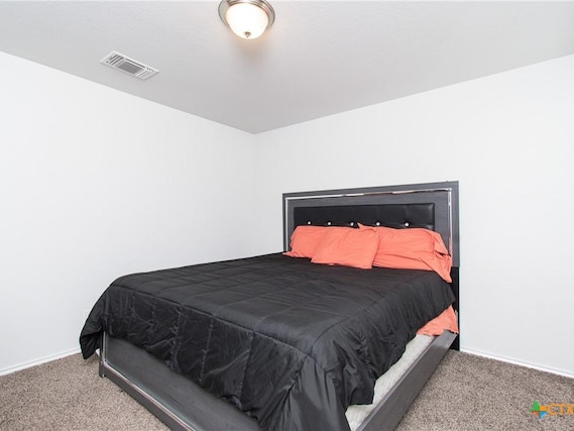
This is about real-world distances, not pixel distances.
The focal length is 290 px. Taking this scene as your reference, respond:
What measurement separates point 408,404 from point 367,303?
2.01ft

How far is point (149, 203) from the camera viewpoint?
3.06 m

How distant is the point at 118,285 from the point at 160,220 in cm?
121

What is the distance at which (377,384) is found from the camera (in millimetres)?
1387

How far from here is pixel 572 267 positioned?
2.08 meters

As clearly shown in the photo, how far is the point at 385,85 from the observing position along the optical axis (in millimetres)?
2651

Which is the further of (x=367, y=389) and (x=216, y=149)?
(x=216, y=149)

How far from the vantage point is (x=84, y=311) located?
259cm

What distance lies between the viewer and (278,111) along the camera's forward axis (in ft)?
11.0

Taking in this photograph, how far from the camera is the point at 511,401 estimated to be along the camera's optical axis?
1779 millimetres

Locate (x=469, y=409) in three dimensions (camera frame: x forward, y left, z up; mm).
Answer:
(1706, -1072, -1135)

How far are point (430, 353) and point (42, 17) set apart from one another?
318cm

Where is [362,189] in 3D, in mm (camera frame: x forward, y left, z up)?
(3147, -815, 284)

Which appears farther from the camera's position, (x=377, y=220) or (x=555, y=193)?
(x=377, y=220)

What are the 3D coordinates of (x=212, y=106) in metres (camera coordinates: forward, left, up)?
(3.20, 0.81, 1.18)

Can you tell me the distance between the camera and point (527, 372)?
2127 mm

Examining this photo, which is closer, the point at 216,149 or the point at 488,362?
the point at 488,362

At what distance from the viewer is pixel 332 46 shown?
2079 millimetres

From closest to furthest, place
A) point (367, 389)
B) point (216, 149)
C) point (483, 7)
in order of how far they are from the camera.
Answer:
1. point (367, 389)
2. point (483, 7)
3. point (216, 149)

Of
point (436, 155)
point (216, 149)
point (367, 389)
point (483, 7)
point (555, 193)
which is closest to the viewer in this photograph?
point (367, 389)

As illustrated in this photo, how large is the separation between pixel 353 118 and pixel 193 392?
9.56ft

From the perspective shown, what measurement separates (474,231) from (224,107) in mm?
2744

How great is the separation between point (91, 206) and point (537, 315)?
3771mm
